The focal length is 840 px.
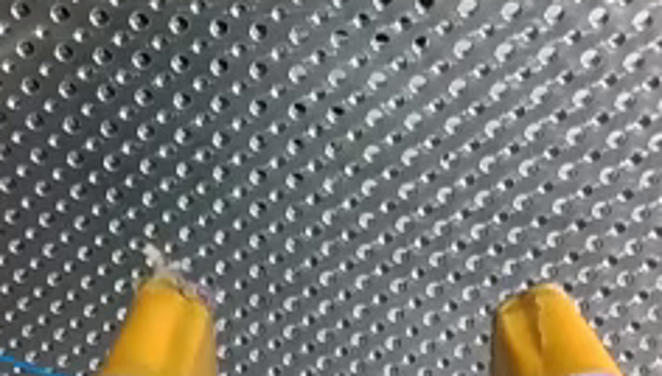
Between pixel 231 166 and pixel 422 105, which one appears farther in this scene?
pixel 231 166

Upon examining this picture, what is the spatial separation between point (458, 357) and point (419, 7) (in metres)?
0.200

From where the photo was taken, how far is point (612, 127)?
1.332 feet

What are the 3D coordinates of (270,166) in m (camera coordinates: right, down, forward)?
(-0.031, -0.011, 0.439)

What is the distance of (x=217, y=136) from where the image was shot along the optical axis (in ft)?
1.434

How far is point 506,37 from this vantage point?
0.394 m

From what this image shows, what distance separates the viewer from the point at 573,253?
1.449 feet

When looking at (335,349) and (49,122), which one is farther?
(335,349)

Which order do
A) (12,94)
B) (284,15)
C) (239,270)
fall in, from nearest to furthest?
(284,15)
(12,94)
(239,270)

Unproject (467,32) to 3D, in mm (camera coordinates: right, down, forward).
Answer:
(64, -73, 395)

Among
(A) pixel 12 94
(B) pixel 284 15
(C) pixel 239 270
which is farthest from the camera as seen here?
(C) pixel 239 270

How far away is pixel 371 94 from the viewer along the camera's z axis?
1.359 ft

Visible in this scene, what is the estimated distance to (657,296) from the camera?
442 millimetres

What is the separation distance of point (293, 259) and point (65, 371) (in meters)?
0.167

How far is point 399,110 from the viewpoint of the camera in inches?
16.40

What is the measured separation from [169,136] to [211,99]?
3.2cm

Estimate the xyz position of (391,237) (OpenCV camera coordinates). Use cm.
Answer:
(3.2, 2.6, 45.2)

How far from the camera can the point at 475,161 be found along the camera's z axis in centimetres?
42.3

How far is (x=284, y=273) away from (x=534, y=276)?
0.443 feet

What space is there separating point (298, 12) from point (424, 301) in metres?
0.172

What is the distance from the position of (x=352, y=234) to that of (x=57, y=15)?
0.612 ft

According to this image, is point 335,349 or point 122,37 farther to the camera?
point 335,349

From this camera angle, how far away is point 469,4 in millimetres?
393
